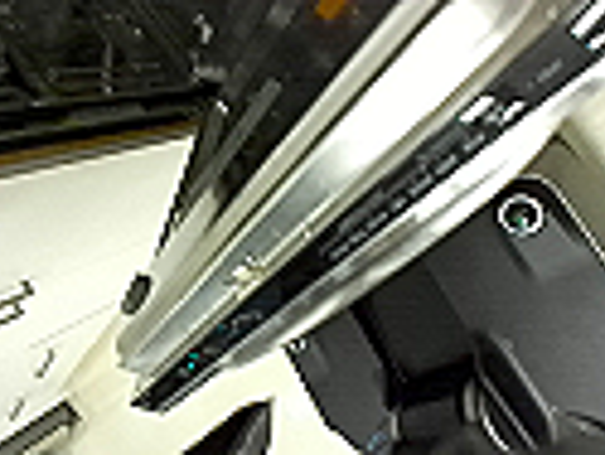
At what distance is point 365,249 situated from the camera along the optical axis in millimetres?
293

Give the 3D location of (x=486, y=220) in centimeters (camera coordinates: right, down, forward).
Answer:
(27.0, -1.1, 62.0)

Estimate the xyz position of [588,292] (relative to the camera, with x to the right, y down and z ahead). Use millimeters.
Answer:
(384, 88, 556)

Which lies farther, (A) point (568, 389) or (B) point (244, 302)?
(A) point (568, 389)

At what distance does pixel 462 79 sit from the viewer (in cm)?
21.0

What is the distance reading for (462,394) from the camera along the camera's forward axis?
2.138 ft

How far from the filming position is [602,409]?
0.567m

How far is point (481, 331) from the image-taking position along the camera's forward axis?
0.663 meters

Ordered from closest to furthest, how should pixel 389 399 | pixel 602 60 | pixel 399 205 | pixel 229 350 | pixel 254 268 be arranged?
1. pixel 602 60
2. pixel 399 205
3. pixel 254 268
4. pixel 229 350
5. pixel 389 399

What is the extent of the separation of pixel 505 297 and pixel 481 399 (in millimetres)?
155

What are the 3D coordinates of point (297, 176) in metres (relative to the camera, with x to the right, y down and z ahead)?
(-0.002, -0.030, 0.256)

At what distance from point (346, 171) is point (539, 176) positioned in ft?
1.419

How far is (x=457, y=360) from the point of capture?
28.87 inches

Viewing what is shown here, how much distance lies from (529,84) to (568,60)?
0.80 inches

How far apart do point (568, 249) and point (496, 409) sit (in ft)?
0.854

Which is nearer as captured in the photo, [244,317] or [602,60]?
[602,60]

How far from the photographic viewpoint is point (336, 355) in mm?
885

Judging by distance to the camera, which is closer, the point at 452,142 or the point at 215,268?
the point at 452,142

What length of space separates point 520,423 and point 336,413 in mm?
404

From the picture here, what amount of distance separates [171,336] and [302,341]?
514 mm

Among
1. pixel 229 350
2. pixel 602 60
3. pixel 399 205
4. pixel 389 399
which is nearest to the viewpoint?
pixel 602 60

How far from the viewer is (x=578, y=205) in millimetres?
563

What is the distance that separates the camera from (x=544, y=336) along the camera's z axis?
603 mm
